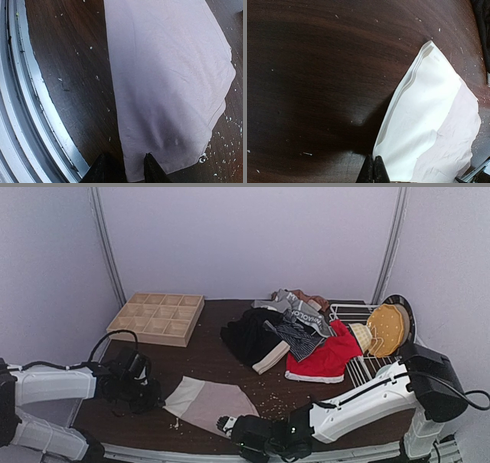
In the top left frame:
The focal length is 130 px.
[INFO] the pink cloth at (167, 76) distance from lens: 12 cm
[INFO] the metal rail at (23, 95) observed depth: 11 cm
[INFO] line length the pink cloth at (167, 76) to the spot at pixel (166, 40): 4 cm
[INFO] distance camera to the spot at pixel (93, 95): 10 cm
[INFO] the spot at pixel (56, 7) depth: 11 cm
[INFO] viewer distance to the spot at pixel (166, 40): 12 cm
